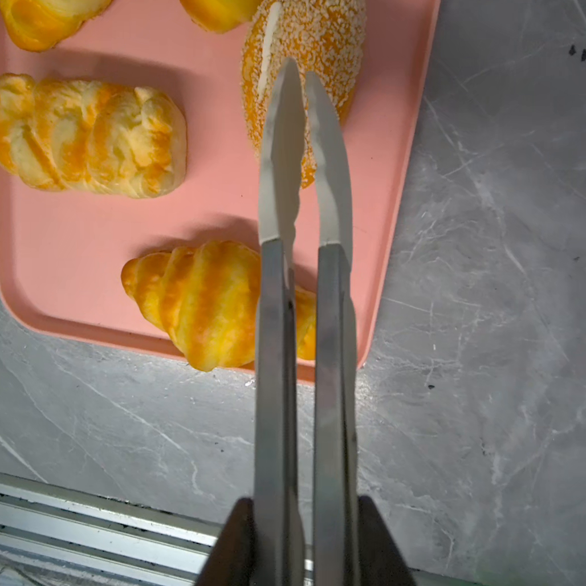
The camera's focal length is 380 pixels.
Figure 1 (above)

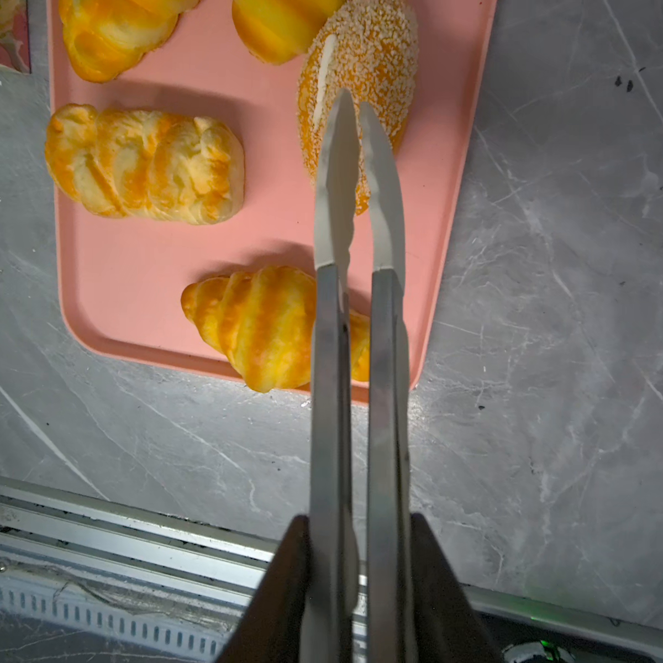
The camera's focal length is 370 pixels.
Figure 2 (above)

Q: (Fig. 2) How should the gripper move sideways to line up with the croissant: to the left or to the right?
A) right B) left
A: B)
